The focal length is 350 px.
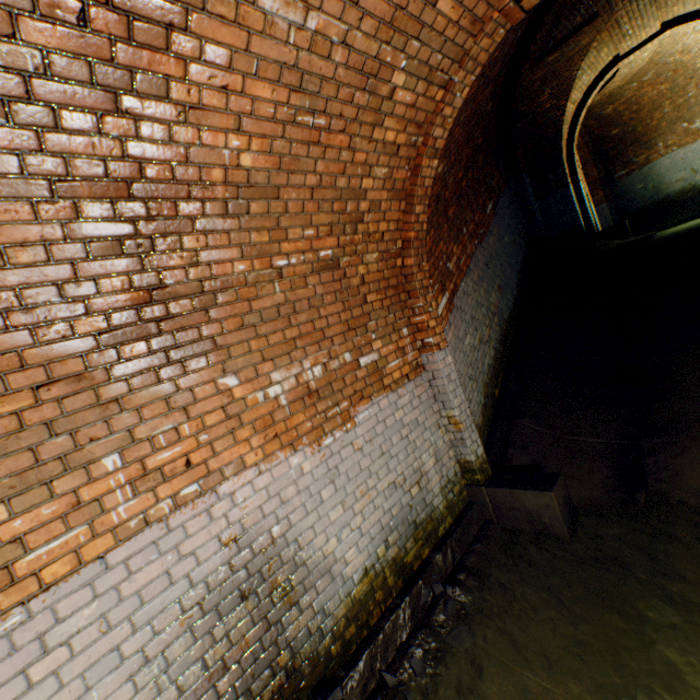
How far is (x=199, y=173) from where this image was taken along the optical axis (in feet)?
6.53

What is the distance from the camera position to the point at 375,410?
10.9 feet

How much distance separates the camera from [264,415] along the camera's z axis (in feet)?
8.36

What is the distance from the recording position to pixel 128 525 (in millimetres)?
1912

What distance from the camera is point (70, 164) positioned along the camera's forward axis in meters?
1.58

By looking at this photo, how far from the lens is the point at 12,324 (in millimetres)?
1615

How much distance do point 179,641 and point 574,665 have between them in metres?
2.74

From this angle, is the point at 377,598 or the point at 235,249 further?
the point at 377,598

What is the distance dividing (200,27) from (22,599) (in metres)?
2.76

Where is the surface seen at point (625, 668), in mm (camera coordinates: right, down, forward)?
(1916, 2220, 2438)

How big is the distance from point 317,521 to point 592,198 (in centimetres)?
1626

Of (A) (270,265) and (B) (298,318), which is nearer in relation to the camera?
(A) (270,265)

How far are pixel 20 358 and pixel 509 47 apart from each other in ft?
23.8

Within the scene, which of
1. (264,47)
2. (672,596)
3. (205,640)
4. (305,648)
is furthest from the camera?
(672,596)

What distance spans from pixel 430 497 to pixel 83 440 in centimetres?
302

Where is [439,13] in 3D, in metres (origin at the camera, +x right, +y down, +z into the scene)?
(0.60, -2.25, 2.34)

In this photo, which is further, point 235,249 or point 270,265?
point 270,265

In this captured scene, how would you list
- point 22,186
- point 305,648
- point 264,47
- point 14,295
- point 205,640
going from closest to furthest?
point 22,186, point 14,295, point 264,47, point 205,640, point 305,648

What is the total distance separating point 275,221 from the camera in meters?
2.49

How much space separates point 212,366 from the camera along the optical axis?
91.5 inches

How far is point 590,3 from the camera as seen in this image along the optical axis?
686 centimetres

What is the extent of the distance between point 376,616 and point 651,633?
2111 millimetres

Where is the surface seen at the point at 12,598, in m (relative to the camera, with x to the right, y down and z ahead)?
(-1.53, 1.13, 1.58)
